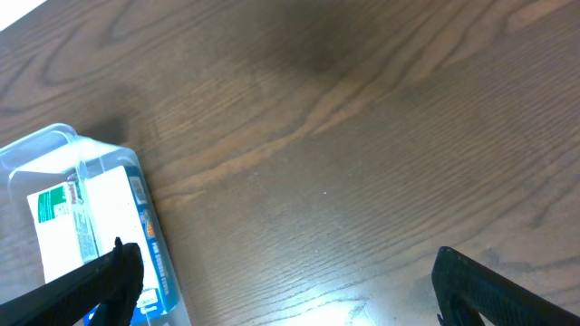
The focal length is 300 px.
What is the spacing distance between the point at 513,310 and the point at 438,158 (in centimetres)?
25.9

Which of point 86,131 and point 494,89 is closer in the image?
point 494,89

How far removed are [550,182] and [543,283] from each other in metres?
0.095

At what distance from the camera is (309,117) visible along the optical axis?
0.325 m

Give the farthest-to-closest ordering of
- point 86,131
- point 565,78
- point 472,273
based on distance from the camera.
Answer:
1. point 86,131
2. point 565,78
3. point 472,273

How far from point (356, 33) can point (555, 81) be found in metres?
0.197

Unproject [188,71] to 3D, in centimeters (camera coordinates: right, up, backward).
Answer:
(-12.0, 10.9, -35.7)

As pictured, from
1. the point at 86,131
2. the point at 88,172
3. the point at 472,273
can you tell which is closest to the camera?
the point at 472,273

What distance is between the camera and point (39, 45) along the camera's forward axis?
1.324 feet

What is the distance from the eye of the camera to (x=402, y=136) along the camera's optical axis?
30.5 cm

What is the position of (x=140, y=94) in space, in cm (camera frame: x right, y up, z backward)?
(-18.5, 8.5, -36.8)

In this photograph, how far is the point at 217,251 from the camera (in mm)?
336

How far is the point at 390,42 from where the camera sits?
31.3 cm

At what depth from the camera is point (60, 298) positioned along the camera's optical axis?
0.062 meters

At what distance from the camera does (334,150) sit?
318 millimetres

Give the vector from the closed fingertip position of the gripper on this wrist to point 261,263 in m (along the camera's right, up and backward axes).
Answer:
(-0.028, -0.078, -0.230)

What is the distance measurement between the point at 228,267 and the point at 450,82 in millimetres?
310

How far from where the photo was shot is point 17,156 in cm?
30.5

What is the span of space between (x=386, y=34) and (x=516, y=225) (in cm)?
23.0

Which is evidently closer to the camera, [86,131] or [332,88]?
[332,88]

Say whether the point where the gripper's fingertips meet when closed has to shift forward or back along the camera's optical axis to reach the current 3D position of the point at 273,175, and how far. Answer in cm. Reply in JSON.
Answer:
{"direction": "forward", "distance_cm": 23.4}

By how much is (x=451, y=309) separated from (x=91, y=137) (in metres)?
0.430

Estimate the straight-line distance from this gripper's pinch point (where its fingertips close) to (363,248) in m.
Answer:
0.232

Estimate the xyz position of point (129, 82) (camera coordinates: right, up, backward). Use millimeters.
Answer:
(-202, 101, -372)

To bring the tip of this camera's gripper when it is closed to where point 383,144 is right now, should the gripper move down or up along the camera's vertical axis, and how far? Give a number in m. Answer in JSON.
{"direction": "up", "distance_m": 0.053}

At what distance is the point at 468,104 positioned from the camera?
295 millimetres
